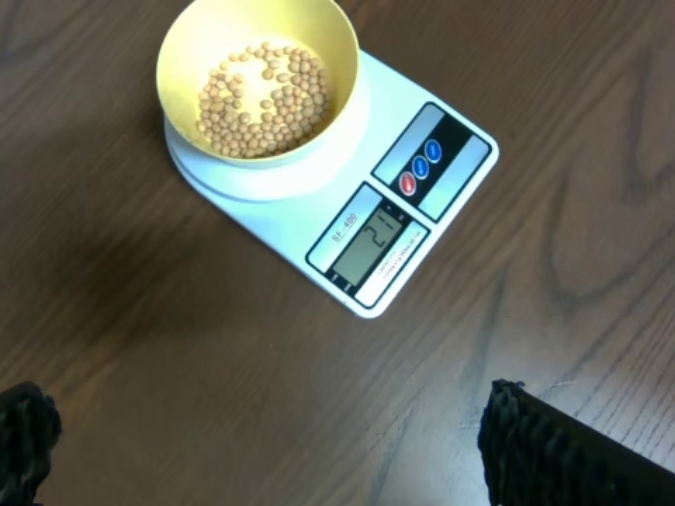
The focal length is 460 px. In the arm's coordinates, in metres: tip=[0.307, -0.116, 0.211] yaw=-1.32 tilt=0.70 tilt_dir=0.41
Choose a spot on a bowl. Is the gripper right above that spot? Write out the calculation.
Bowl: pixel (220, 26)
Spot straight below the gripper: (310, 380)
Error right in the picture ~ -0.053 m
Error up in the picture ~ 0.221 m
Picture right, in the arm's axes = (cos(yaw), sin(yaw)) = (cos(-1.32), sin(-1.32)) = (0.248, -0.969)
Picture up, in the arm's axes = (-sin(yaw), cos(yaw)) = (0.969, 0.248)
Move = error right * picture right + error up * picture up = -0.053 * (0.248, -0.969) + 0.221 * (0.969, 0.248) = (0.201, 0.106) m
Goal = tip + move = (0.307, -0.116) + (0.201, 0.106) = (0.508, -0.010) m
Length of the move = sqrt(0.201**2 + 0.106**2) = 0.227 m
Lined up (within 0.02 m)? 0.227 >= 0.02, so no
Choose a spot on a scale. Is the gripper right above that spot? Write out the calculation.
Scale: pixel (350, 210)
Spot straight below the gripper: (310, 380)
Error right in the picture ~ 0.029 m
Error up in the picture ~ 0.110 m
Picture right, in the arm's axes = (cos(yaw), sin(yaw)) = (cos(-1.32), sin(-1.32)) = (0.248, -0.969)
Picture up, in the arm's axes = (-sin(yaw), cos(yaw)) = (0.969, 0.248)
Move = error right * picture right + error up * picture up = 0.029 * (0.248, -0.969) + 0.110 * (0.969, 0.248) = (0.114, -0.001) m
Goal = tip + move = (0.307, -0.116) + (0.114, -0.001) = (0.421, -0.117) m
Length of the move = sqrt(0.114**2 + (-0.001)**2) = 0.114 m
Lined up (within 0.02 m)? 0.114 >= 0.02, so no
